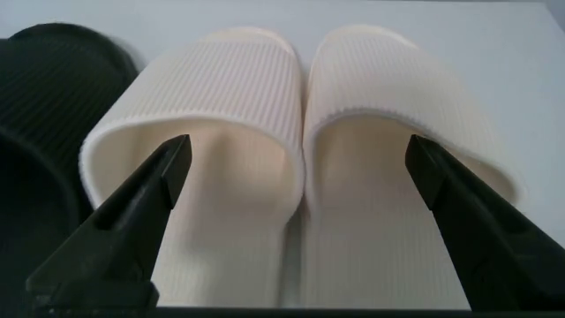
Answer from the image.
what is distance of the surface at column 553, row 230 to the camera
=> Approximately 0.175 metres.
